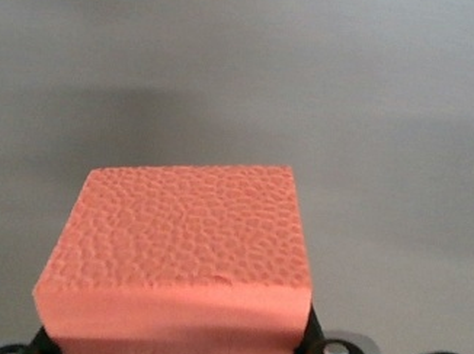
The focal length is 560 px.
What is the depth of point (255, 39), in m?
0.28
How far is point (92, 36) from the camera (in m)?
0.28
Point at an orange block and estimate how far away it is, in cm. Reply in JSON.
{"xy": [172, 290], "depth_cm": 11.7}
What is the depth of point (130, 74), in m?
0.28
